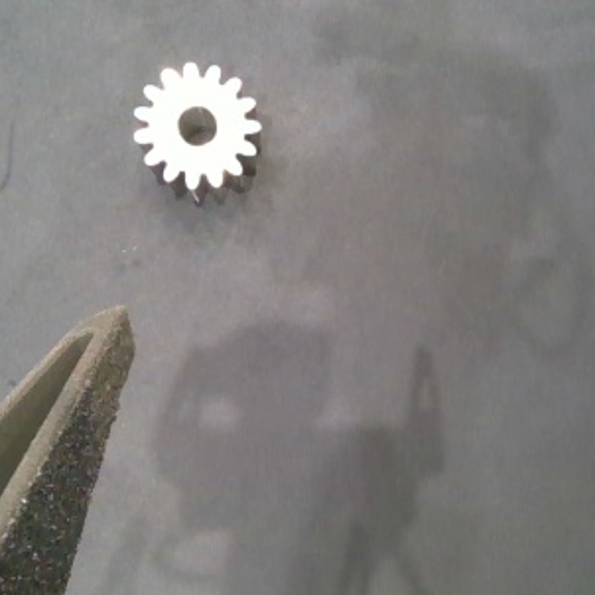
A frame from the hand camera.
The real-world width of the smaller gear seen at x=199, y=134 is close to 0.045 meters.
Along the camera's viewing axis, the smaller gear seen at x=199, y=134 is 0.274 meters out.
